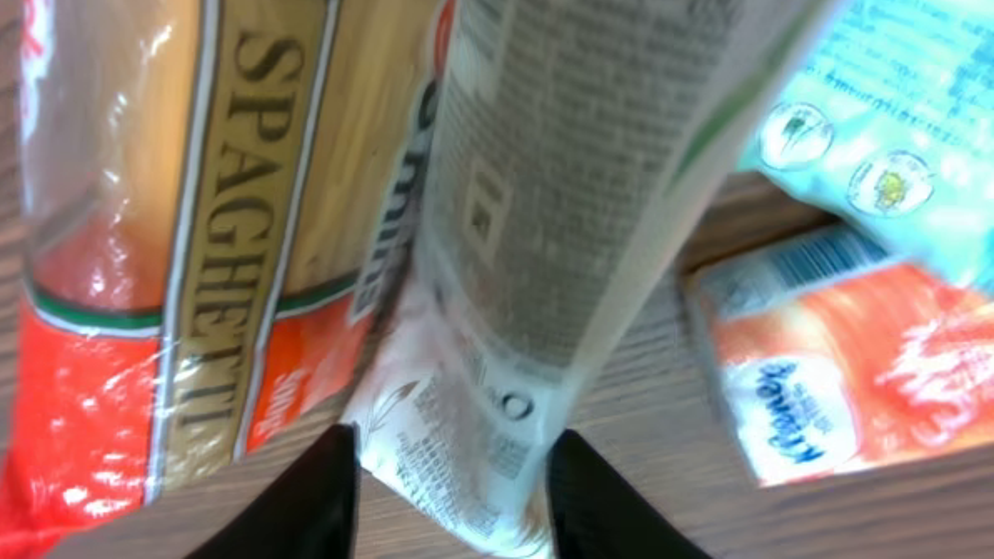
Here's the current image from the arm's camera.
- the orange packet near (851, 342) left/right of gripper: Right
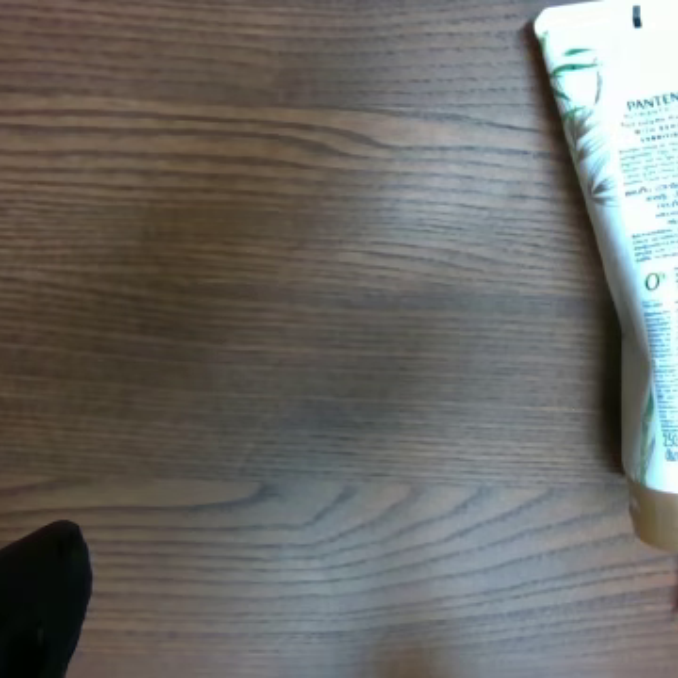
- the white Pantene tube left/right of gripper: Right
